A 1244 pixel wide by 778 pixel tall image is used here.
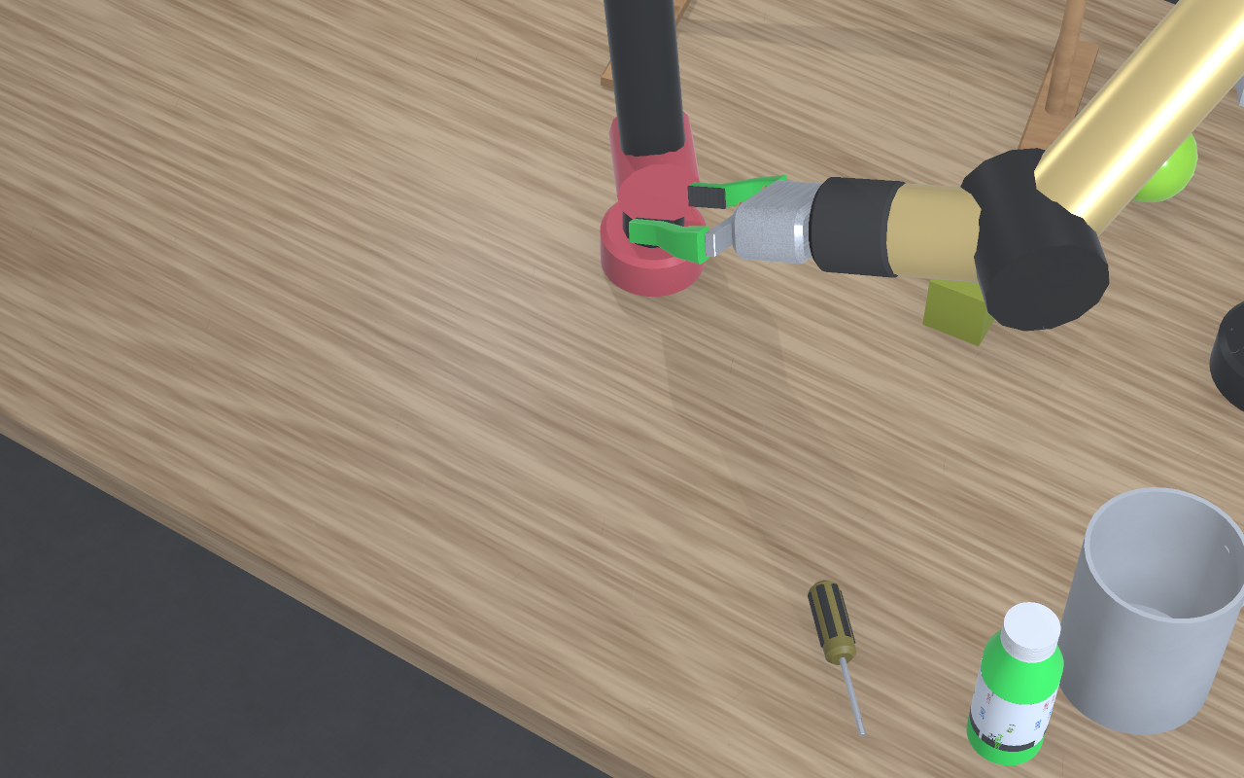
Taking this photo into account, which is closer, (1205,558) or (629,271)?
(1205,558)

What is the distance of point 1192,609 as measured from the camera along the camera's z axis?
1296 mm

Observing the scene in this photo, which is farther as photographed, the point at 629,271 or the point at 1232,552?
the point at 629,271

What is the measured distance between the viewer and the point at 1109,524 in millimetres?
1252

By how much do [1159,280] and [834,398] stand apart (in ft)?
0.807

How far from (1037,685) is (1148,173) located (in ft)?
0.911

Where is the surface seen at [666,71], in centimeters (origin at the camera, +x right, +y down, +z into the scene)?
(2.7, -19.1, 135.2)

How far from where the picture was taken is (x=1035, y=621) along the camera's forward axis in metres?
1.190

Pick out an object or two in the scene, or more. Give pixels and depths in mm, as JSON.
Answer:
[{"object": "bottle", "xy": [1017, 686], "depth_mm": 1198}]

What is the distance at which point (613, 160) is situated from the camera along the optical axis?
1.429 metres

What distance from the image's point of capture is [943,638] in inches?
51.63

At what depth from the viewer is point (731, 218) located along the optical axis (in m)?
1.210

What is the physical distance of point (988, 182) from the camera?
3.777 feet

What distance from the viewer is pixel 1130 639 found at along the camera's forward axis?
1.206 metres

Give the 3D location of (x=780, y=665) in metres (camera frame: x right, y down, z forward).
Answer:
(0.092, 0.160, 1.299)

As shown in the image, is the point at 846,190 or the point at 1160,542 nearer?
the point at 846,190

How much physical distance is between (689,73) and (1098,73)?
297 millimetres

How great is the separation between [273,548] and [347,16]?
48.5cm
